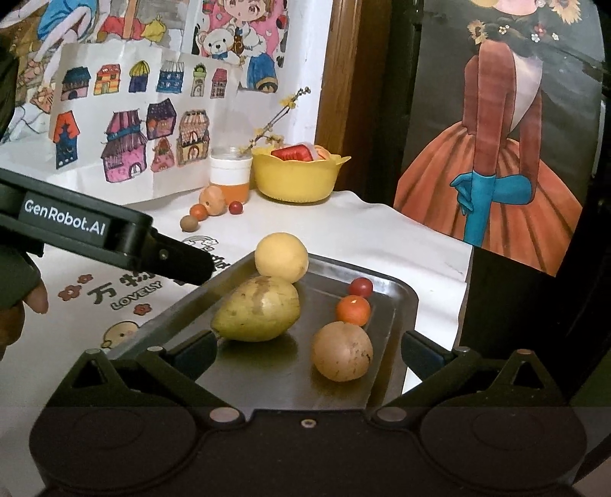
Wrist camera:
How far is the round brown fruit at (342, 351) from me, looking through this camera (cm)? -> I'd estimate 19.6 centimetres.
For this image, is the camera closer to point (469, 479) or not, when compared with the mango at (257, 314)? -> yes
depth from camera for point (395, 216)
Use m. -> 0.597 metres from the camera.
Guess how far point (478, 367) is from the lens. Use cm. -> The depth is 7.2 centimetres.
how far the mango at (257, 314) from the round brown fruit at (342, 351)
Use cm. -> My estimate is 6.9 centimetres.
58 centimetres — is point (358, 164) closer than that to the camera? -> no
